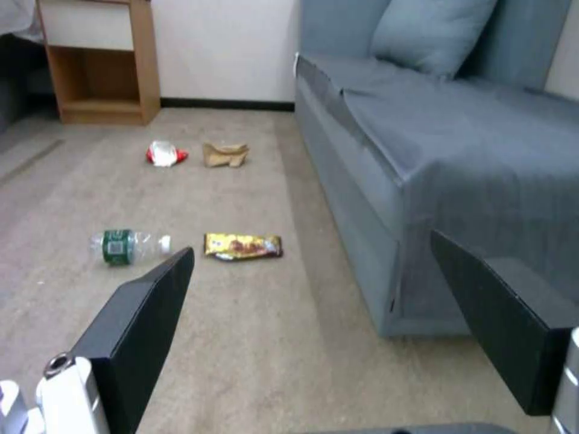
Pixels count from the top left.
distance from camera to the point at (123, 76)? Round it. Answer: 66 in
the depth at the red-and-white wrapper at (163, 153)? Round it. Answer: 46 in
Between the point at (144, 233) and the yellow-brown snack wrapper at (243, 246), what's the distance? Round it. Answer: 11 in
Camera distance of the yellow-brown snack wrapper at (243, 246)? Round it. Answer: 31 in
